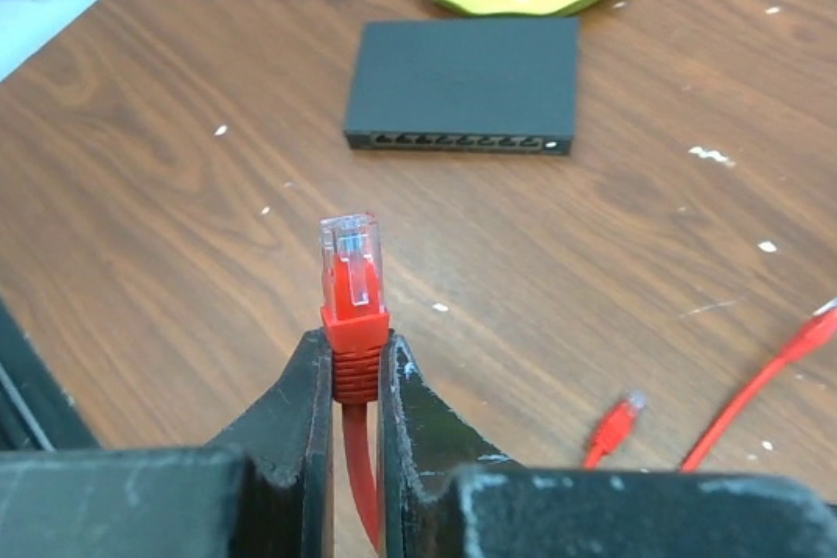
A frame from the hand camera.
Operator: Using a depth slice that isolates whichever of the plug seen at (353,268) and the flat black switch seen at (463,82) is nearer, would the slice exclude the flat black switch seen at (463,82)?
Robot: Yes
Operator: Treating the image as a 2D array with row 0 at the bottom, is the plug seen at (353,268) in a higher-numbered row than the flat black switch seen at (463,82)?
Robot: No
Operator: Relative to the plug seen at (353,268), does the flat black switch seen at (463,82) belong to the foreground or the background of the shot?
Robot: The background
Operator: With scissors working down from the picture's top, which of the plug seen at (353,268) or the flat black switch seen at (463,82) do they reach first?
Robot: The flat black switch
